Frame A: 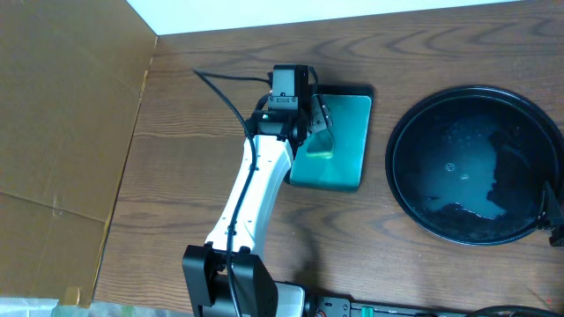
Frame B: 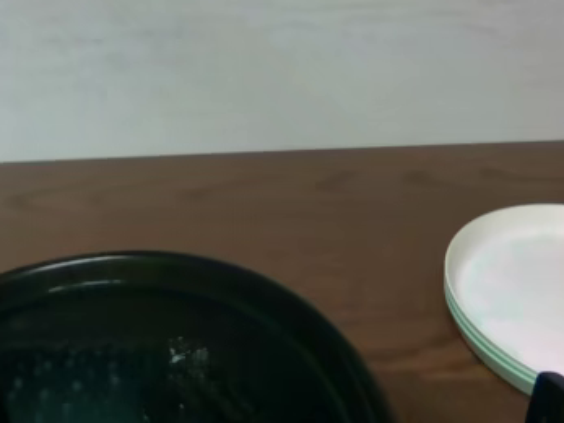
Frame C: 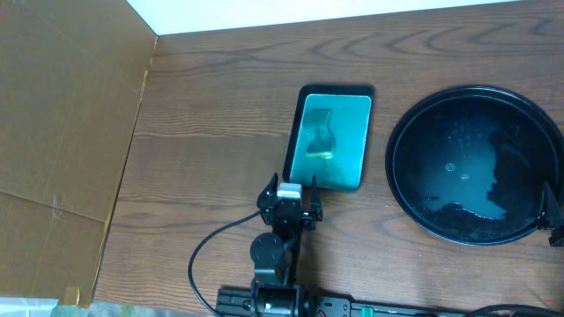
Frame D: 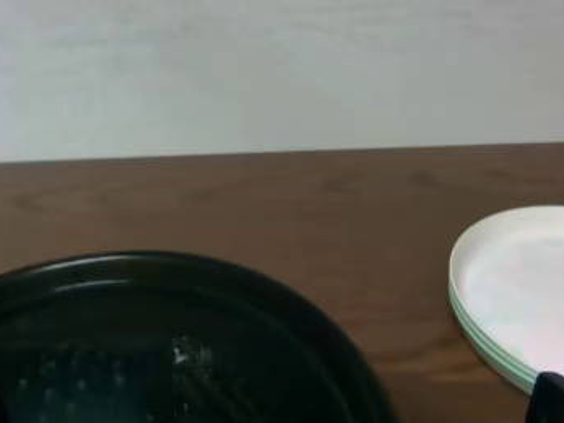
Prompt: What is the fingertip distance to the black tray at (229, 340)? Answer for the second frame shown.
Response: 255 mm.

